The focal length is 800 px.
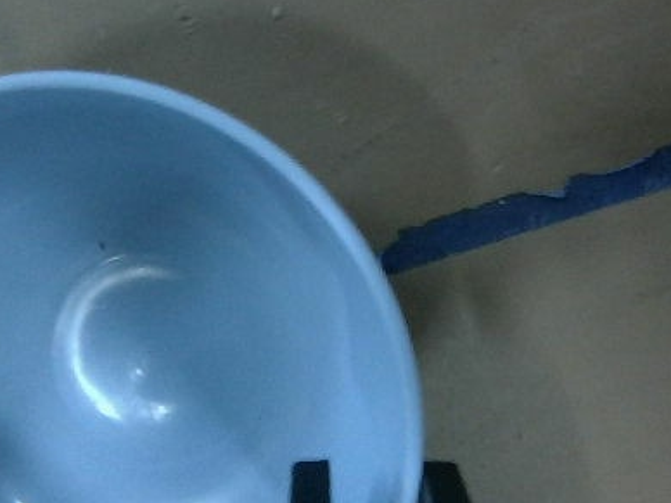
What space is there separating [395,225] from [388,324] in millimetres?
49

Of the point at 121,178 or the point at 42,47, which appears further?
the point at 42,47

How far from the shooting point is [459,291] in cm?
19.9

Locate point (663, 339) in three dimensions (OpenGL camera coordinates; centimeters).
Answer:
(8.0, -2.1, -19.8)

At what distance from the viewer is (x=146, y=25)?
191 millimetres

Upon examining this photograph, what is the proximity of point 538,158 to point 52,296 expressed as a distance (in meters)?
0.121

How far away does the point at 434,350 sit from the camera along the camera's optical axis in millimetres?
202

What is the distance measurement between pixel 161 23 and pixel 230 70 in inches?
0.79

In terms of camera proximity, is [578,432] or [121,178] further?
[578,432]

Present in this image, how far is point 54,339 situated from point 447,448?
102mm

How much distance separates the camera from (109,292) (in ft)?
0.642

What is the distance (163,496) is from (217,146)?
0.097 meters

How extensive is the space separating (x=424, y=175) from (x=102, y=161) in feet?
0.248

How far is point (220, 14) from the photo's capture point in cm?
18.9

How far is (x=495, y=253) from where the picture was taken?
0.197 m

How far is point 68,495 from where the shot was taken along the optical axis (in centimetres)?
19.9

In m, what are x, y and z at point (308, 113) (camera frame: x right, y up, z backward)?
(-0.006, 0.034, -0.193)

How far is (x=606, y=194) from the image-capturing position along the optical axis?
0.630 feet

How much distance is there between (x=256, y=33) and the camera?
0.190 metres

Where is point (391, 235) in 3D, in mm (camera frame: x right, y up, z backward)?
(14, 4, -197)
